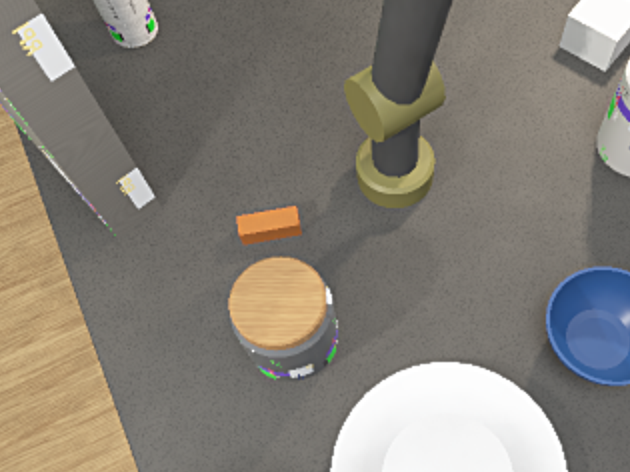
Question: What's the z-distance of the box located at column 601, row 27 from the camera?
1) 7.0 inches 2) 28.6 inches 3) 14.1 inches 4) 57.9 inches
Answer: 2

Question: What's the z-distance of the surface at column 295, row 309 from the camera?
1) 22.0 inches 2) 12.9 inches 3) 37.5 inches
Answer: 1

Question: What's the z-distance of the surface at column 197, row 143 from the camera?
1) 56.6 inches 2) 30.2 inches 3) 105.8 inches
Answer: 2

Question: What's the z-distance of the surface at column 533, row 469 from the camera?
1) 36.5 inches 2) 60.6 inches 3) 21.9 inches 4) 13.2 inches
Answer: 3

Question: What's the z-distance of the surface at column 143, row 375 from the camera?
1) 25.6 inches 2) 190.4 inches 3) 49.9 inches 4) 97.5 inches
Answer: 1

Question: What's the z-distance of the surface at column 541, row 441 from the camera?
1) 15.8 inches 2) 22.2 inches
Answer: 2

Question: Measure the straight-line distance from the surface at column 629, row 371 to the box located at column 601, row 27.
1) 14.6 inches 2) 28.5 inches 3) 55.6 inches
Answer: 1

